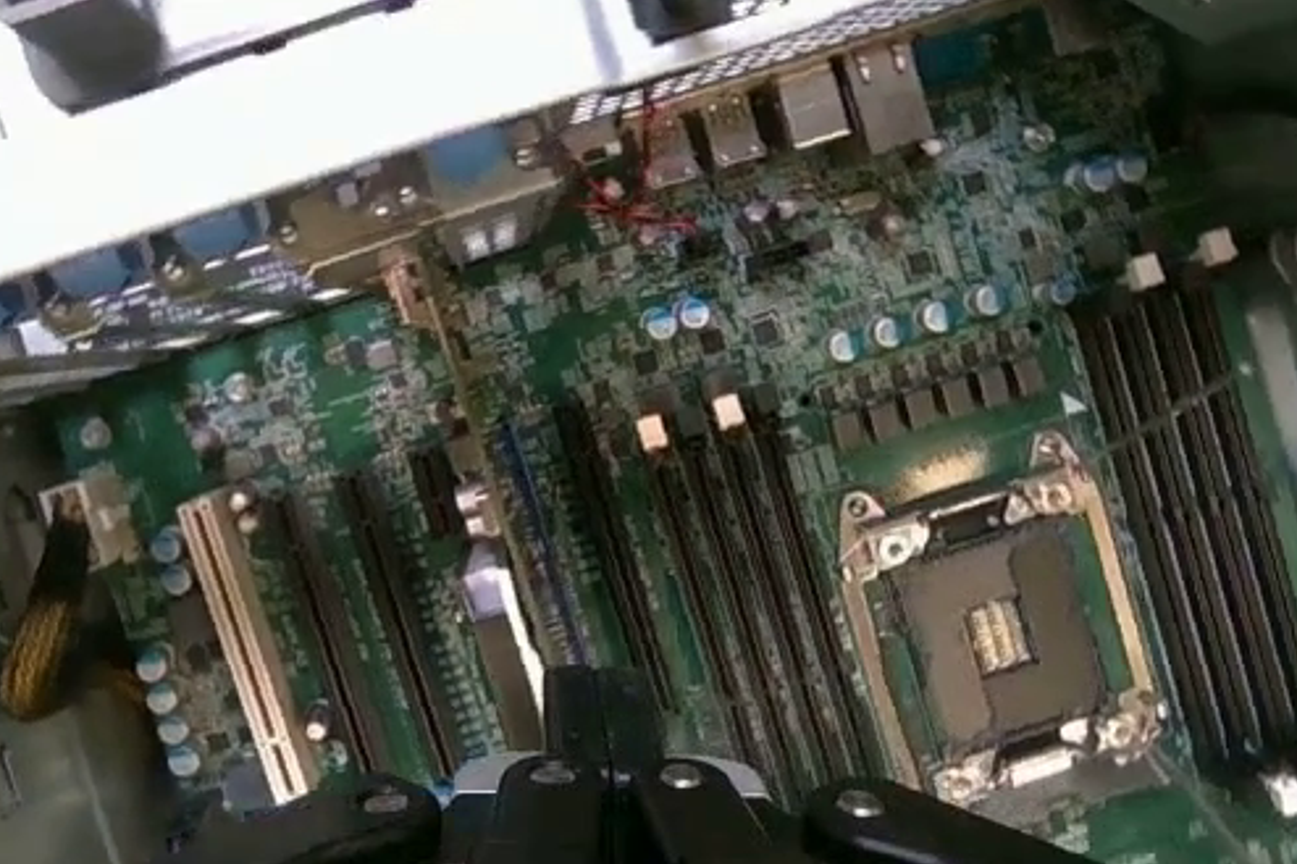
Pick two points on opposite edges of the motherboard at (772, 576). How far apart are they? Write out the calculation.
Physical size ≈ 31.9 cm
Edges: (153, 718), (1282, 460)
Apparent size = sqrt((1282 - 153)^2 + (718 - 460)^2) = 1158 px
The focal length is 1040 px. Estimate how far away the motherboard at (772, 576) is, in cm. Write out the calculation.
Depth = focal length * physical size / apparent size = 1040 * 31.9 / 1158 = 28.6 cm
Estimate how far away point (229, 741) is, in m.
0.283
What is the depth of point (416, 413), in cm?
28.2
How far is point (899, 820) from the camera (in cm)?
9.9
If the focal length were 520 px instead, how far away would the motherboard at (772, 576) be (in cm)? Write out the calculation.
Depth = focal length * physical size / apparent size = 520 * 31.9 / 1158 = 14.3 cm
